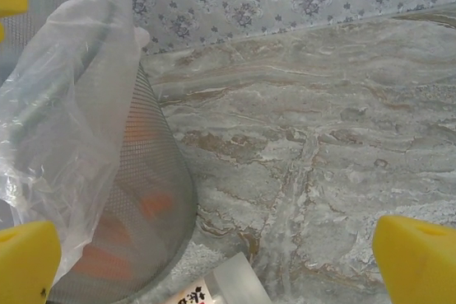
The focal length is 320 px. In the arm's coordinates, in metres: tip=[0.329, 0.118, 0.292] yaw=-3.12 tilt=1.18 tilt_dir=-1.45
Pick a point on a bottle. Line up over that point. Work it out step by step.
Bottle: at (230, 287)
Where the gripper would land: below the image
Error right in the image ~ -0.041 m
Error up in the image ~ 0.039 m
Image right, in the arm's axes = (cos(yaw), sin(yaw)) = (cos(-3.12), sin(-3.12)) = (-1.000, -0.022)
Image up, in the arm's axes = (-sin(yaw), cos(yaw)) = (0.022, -1.000)
Move = error right * image right + error up * image up = -0.041 * (-1.000, -0.022) + 0.039 * (0.022, -1.000) = (0.042, -0.038) m
Goal = tip + move = (0.329, 0.118) + (0.042, -0.038) = (0.371, 0.080) m
Length of the move = sqrt(0.042**2 + (-0.038)**2) = 0.057 m
Lined up before the move (within 0.02 m)? 0.057 >= 0.02, so no
